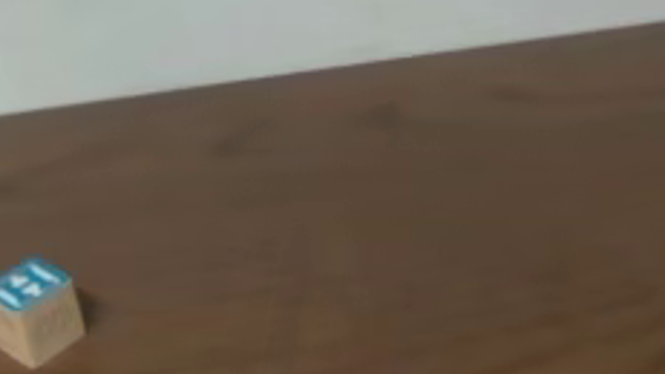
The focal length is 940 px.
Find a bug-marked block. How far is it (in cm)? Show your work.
Position in the image: (33, 297)
Opposite edges: (9, 270), (56, 352)
Size in pixels = √((56 − 9)² + (352 − 270)²) = 95 px
Actual size ≈ 4.0 cm
Depth = focal length × actual size / size in pixels = 940 × 4.0 / 95 = 39.6 cm
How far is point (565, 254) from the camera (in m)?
0.410
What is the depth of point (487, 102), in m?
0.548
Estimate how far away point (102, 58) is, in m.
0.608
